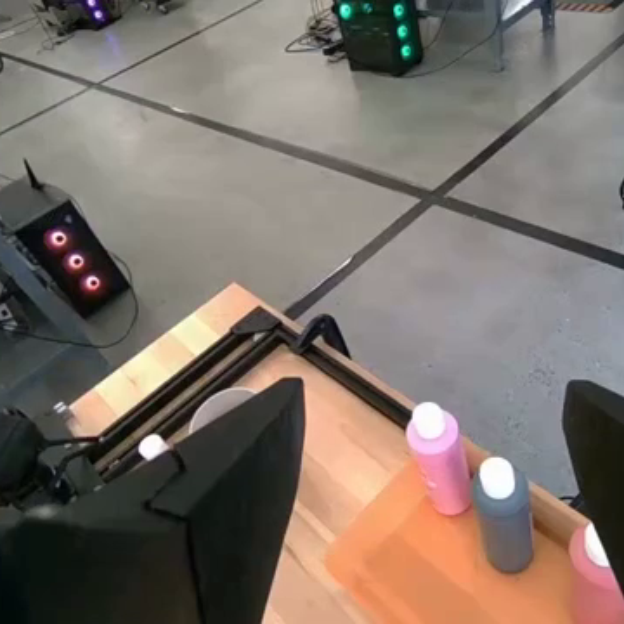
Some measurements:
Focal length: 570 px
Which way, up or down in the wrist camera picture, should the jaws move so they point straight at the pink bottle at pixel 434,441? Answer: The gripper should go down.
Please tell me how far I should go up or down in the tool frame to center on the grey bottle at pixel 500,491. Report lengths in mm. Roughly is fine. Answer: Shift 246 mm down.
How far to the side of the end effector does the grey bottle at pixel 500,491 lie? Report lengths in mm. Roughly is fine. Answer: My estimate is 81 mm to the right.
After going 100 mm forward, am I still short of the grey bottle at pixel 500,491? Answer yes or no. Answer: yes
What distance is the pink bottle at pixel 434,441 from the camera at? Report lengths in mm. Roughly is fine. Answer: Close to 518 mm.
